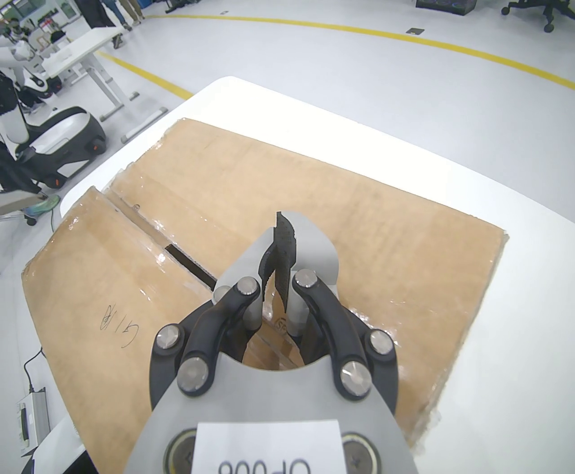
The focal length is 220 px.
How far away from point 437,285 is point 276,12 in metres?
3.46

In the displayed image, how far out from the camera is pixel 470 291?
99 millimetres

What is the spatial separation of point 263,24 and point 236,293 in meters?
3.21

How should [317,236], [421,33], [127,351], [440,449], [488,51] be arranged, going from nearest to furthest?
[317,236]
[127,351]
[440,449]
[488,51]
[421,33]

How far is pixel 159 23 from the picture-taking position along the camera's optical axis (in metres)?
3.30

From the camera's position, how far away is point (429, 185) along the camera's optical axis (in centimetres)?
30.4

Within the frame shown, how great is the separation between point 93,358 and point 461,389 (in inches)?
12.57

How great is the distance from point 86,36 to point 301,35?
179.5cm

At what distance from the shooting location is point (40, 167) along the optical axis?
146.1 cm

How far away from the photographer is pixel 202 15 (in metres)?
2.96

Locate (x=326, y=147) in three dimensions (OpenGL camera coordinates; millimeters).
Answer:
(91, 158, -395)

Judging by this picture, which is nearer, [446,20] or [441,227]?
[441,227]

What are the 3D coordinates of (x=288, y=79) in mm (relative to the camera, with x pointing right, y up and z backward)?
(86, 1193, -1634)

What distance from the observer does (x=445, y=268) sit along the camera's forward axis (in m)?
0.11

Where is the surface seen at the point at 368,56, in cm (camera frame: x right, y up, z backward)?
(70.0, 133.8, -154.3)

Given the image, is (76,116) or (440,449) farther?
(76,116)

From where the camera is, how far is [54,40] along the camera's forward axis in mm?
2754

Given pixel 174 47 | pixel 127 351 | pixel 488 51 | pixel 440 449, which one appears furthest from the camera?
pixel 174 47

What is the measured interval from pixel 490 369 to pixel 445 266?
199mm

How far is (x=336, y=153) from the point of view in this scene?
0.38 m

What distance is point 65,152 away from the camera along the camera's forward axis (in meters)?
1.51

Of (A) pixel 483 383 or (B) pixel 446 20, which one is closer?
(A) pixel 483 383

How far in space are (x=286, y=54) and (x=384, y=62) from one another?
33.43 inches
